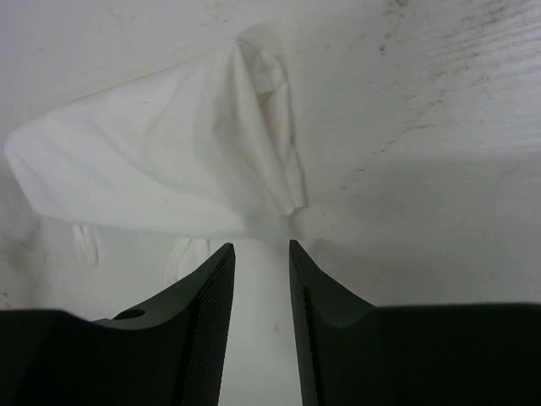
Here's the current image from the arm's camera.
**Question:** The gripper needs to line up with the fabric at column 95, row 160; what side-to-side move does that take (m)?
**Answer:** 0.14 meters to the left

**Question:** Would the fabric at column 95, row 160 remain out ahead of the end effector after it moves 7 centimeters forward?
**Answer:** yes

